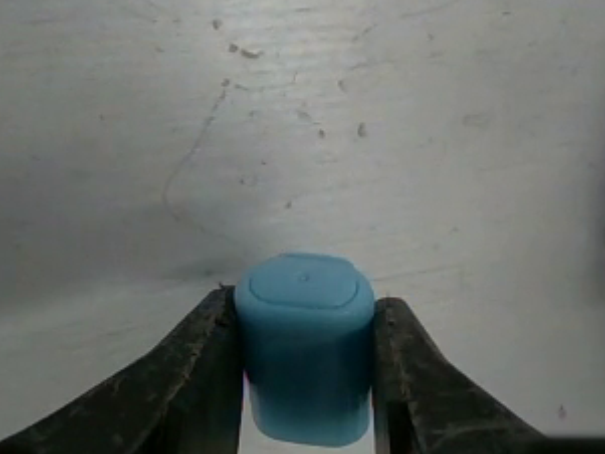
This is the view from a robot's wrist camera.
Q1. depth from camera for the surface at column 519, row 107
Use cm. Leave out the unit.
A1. 18.9

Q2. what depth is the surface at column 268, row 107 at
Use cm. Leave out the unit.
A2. 17.0

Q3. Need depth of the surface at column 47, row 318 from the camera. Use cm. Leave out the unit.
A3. 17.6

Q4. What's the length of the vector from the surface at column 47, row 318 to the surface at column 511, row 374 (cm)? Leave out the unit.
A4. 13.2

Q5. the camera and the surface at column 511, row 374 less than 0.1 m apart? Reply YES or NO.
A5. NO.

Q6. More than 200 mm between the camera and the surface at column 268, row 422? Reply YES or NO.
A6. NO.

